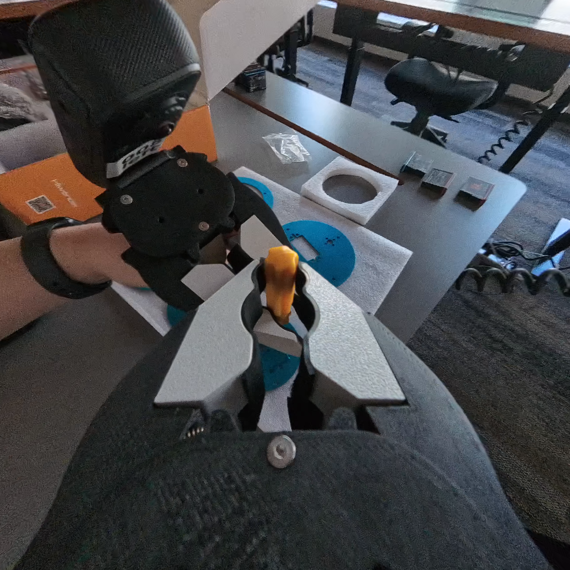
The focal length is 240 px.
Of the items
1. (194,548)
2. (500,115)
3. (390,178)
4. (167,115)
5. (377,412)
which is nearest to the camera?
(194,548)

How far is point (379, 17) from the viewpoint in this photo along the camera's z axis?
1.111 meters

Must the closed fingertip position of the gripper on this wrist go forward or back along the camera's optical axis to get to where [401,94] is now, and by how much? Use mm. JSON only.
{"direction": "forward", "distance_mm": 1173}

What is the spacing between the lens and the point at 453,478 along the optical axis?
0.162 ft

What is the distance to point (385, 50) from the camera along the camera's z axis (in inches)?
103.20

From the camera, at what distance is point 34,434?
20.2 cm

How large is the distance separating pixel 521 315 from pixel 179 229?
1.455m

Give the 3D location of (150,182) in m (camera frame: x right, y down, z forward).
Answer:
(-0.078, -0.060, 0.139)

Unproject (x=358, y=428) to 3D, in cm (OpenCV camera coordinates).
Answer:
(2.0, 3.9, 6.4)

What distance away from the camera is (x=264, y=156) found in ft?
1.451

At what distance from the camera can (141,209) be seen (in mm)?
135

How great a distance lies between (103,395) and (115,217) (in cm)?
18.1

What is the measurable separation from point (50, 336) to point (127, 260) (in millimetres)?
205

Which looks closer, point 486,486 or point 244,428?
point 486,486

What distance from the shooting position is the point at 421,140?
19.21 inches

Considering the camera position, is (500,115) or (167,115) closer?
(167,115)

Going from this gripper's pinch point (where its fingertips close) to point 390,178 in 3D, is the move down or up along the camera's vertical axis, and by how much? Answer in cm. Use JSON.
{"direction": "up", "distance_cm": 16.1}

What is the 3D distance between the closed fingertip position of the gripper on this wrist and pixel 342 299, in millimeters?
61

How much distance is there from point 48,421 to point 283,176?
418mm

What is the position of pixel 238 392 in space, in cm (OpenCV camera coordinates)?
(-1.4, 3.1, 6.9)

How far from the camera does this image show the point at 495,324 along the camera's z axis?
1.035 m

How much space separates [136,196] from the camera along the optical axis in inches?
5.31

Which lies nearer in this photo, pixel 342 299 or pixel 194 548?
pixel 194 548

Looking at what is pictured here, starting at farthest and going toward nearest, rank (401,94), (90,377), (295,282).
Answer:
1. (401,94)
2. (90,377)
3. (295,282)

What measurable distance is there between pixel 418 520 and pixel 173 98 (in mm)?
128

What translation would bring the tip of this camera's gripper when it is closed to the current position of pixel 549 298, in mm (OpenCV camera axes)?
(1229, 75, 958)

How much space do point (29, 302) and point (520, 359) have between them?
1.405 m
